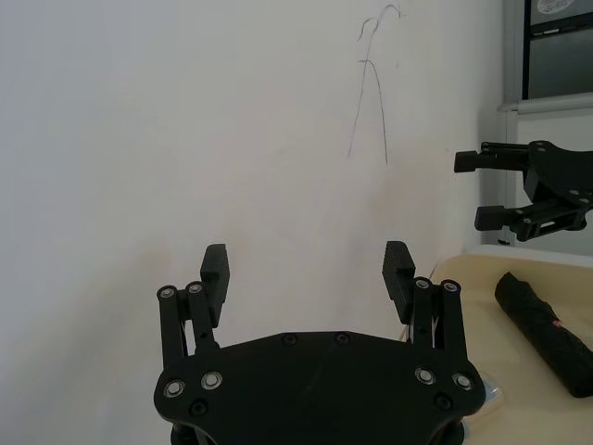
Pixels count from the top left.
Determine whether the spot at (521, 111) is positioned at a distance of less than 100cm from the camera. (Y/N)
Y
